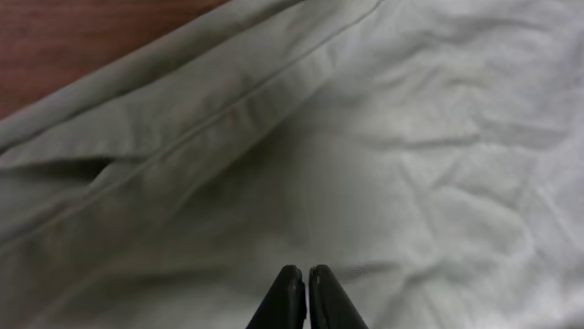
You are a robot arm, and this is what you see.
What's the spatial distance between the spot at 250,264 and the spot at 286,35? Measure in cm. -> approximately 9.5 centimetres
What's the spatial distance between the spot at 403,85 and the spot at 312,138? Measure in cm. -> approximately 5.0 centimetres
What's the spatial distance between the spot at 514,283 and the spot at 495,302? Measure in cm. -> approximately 1.4 centimetres
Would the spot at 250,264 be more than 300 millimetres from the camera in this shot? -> no
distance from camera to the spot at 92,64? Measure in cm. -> approximately 13.1 centimetres
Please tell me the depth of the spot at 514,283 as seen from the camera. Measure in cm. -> approximately 16.6 centimetres
